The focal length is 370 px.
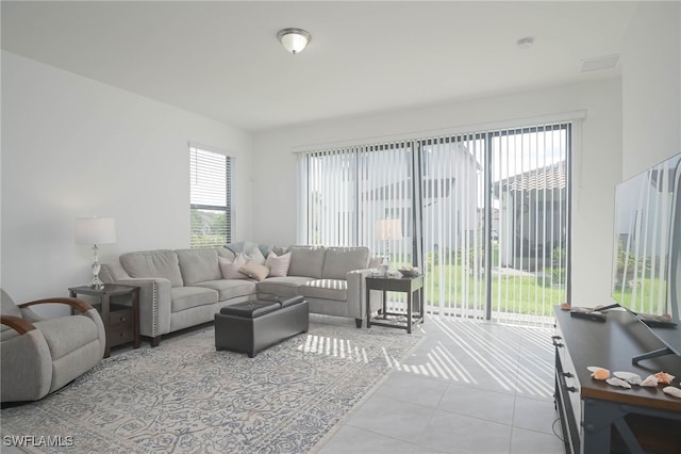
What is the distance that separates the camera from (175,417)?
7.70ft

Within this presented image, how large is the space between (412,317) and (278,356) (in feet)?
6.62

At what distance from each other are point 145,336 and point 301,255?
2.37m

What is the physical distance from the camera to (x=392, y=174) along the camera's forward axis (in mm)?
5332

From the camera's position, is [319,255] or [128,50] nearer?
[128,50]

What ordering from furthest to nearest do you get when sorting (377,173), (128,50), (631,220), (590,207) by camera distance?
(377,173), (590,207), (128,50), (631,220)

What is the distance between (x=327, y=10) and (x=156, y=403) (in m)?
3.06

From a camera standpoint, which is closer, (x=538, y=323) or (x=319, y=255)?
(x=538, y=323)

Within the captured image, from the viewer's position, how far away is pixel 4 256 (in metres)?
3.42

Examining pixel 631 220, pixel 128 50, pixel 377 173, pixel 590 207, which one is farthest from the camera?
pixel 377 173

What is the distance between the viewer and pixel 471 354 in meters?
3.50

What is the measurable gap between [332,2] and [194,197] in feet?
12.0

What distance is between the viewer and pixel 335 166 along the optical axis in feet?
19.1

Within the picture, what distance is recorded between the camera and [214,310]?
4363 millimetres

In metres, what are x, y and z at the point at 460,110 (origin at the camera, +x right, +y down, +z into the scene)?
(1.56, -1.52, 4.88)

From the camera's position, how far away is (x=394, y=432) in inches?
85.7

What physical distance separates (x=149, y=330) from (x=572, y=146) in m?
4.98

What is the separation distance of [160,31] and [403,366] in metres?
3.49

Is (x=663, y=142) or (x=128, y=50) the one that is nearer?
(x=663, y=142)

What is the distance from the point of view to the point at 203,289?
4.33 metres

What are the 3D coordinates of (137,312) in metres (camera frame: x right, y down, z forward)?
(-2.02, 0.85, 3.72)

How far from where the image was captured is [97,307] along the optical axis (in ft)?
12.3

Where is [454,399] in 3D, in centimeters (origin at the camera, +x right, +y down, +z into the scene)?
(79, 119, 259)
